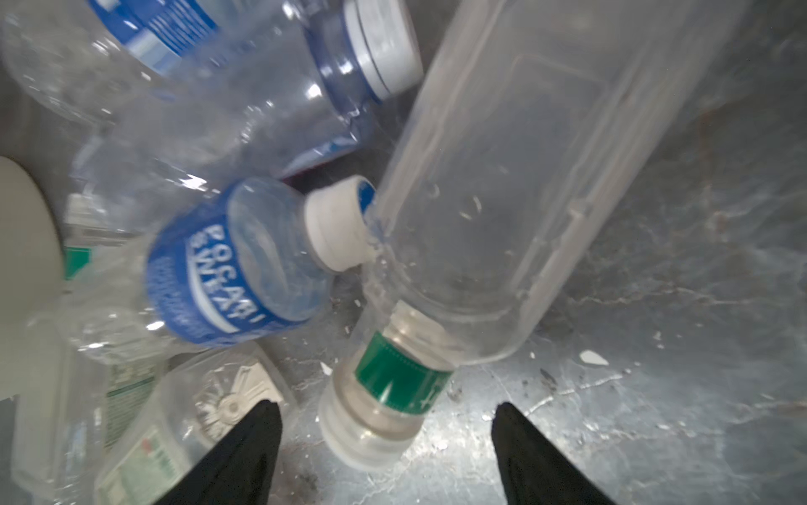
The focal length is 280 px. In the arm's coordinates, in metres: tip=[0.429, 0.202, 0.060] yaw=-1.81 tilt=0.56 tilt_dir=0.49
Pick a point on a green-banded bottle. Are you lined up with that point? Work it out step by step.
Green-banded bottle: at (402, 376)
Where the gripper would land: (383, 413)
Error right in the image ≈ 0.007 m
Error up in the image ≈ 0.014 m
Image right, in the arm's axes = (cos(yaw), sin(yaw)) = (cos(-1.81), sin(-1.81)) = (-0.237, -0.972)
Image up, in the arm's axes = (-sin(yaw), cos(yaw)) = (0.972, -0.237)
Move = error right * image right + error up * image up = 0.007 * (-0.237, -0.972) + 0.014 * (0.972, -0.237) = (0.012, -0.010) m
Goal = tip + move = (0.429, 0.202) + (0.012, -0.010) = (0.441, 0.192) m
Length of the move = sqrt(0.012^2 + (-0.010)^2) = 0.016 m
Lined up (within 0.02 m)? 0.016 < 0.02, so yes
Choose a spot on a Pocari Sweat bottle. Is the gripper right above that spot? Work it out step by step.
Pocari Sweat bottle: at (227, 270)
Where the gripper would land: (383, 413)
Error right in the image ≈ -0.052 m
Error up in the image ≈ 0.044 m
Image right, in the arm's axes = (cos(yaw), sin(yaw)) = (cos(-1.81), sin(-1.81)) = (-0.237, -0.972)
Image up, in the arm's axes = (-sin(yaw), cos(yaw)) = (0.972, -0.237)
Move = error right * image right + error up * image up = -0.052 * (-0.237, -0.972) + 0.044 * (0.972, -0.237) = (0.055, 0.040) m
Goal = tip + move = (0.429, 0.202) + (0.055, 0.040) = (0.484, 0.242) m
Length of the move = sqrt(0.055^2 + 0.040^2) = 0.068 m
Lined up (within 0.02 m)? 0.068 >= 0.02, so no
